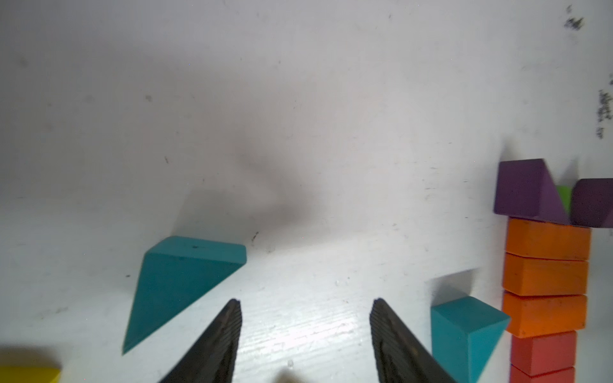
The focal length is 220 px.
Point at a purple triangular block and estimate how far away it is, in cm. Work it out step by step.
Position in the image: (528, 198)
Edges: (531, 219), (538, 159)
Size in pixels = √((538 − 531)² + (219 − 159)²) = 60 px
True size ≈ 4.2 cm
Depth = focal length × true size ÷ size in pixels = 220 × 4.2 ÷ 60 = 15.4 cm
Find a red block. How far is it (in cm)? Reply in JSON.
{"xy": [543, 354], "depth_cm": 18.4}
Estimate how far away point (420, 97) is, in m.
0.160
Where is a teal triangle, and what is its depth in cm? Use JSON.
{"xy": [186, 266], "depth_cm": 9.1}
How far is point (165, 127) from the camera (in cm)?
11.5
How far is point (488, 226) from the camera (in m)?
0.181
